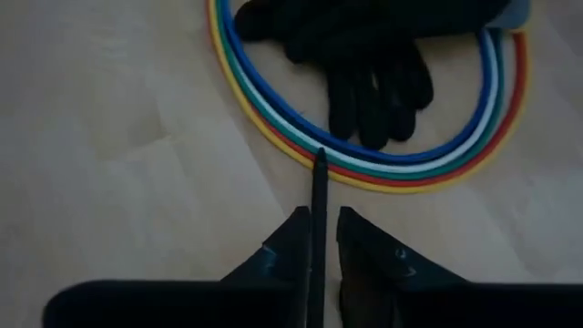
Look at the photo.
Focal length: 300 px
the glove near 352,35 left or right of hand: right
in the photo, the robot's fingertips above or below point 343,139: below
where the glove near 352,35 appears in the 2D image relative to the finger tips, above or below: above
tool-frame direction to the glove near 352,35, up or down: up
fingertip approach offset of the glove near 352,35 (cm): 12.0
